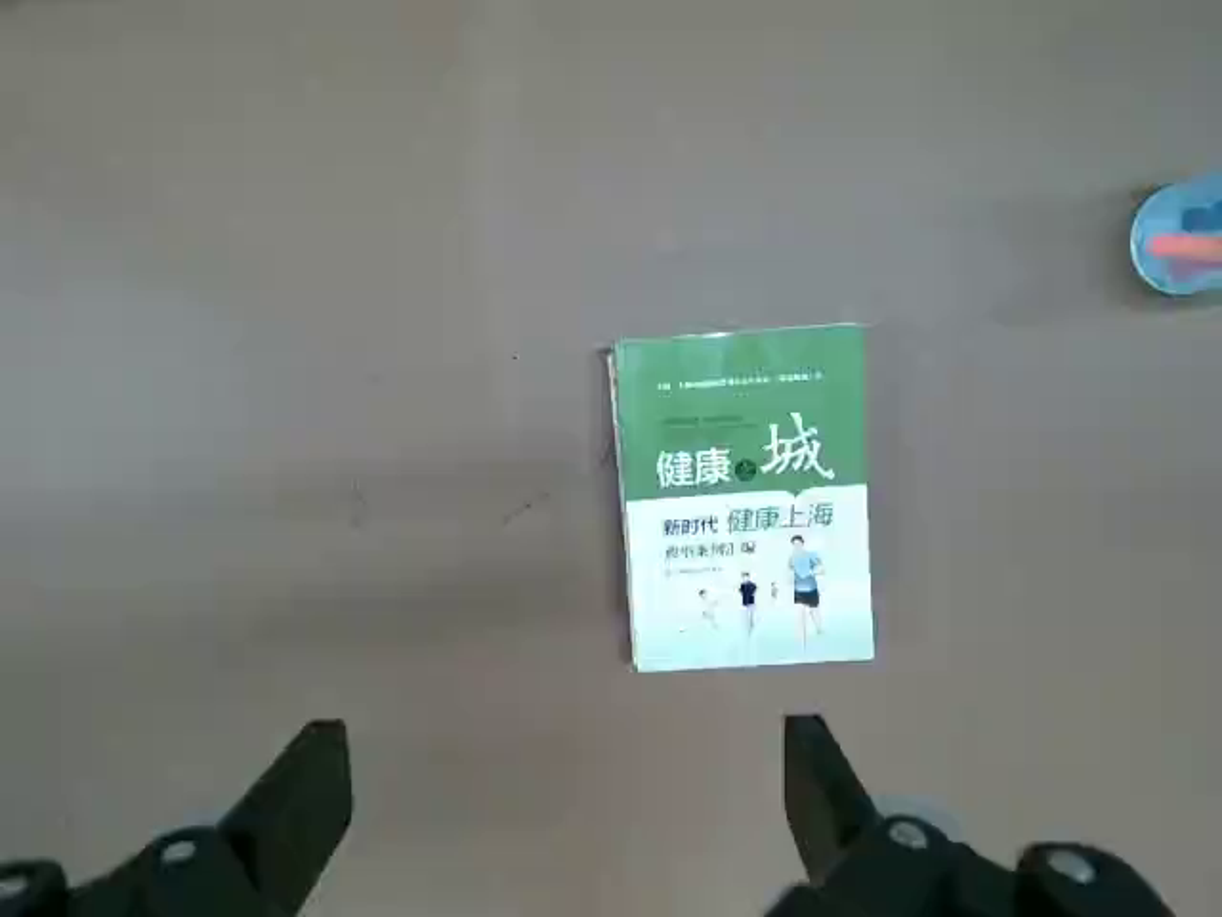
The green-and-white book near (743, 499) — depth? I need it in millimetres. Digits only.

524

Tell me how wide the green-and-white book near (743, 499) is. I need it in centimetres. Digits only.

17.6

